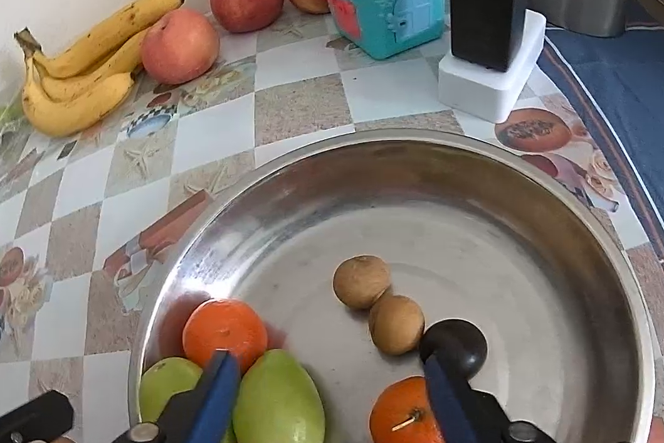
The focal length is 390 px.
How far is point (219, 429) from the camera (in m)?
0.093
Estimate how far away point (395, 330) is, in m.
0.157
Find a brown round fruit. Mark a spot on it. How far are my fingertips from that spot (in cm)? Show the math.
Where the fingertips would meet: pixel (332, 365), depth ≈ 12.9 cm
Brown round fruit: pixel (360, 282), depth ≈ 16.9 cm
Forward = object depth - fingertip depth = 16.9 - 12.9 = 4.0 cm
Right of the fingertips ≈ 1.3 cm
Down from the fingertips ≈ -2.6 cm
Straight-line distance = √(forward² + right² + down²) = √(4.0² + 1.3² + (-2.6)²) = 4.9 cm
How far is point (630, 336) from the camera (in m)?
0.122
